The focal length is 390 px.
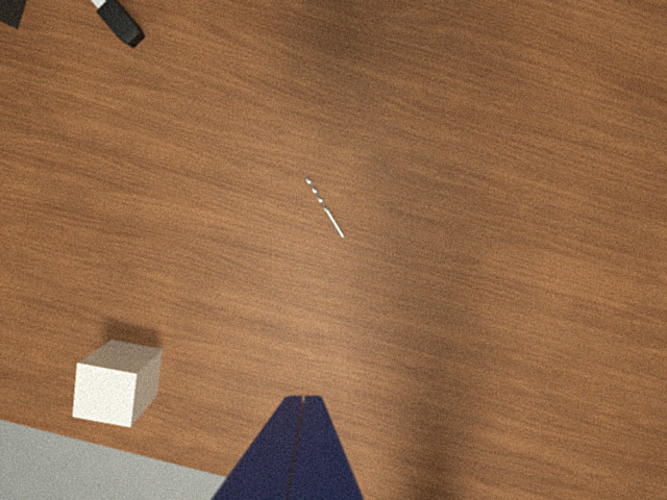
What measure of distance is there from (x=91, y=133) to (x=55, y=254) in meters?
0.111

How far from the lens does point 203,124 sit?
323mm

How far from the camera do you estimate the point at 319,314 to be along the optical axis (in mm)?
350

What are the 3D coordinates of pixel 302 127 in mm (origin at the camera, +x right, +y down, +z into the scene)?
(-25, -101, 323)

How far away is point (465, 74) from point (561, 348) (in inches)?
10.00

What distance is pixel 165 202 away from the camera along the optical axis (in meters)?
0.335

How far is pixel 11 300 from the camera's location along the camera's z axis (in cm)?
35.2

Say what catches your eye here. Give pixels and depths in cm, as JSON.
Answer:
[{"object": "plug", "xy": [120, 22], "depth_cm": 29.9}, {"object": "block", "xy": [117, 382], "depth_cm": 31.2}]

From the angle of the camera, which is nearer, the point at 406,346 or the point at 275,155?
the point at 275,155

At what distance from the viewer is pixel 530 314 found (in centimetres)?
34.7

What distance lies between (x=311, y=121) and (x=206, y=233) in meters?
0.131

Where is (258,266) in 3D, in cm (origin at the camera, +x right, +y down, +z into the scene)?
(-6.6, 1.4, 34.3)

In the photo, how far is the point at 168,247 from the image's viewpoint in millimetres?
341

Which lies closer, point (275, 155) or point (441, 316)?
point (275, 155)

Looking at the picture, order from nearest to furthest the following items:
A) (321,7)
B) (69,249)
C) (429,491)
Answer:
(321,7) → (69,249) → (429,491)

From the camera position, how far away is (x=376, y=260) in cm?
34.1

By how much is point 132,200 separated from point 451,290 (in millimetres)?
288

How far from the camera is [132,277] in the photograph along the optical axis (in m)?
0.346
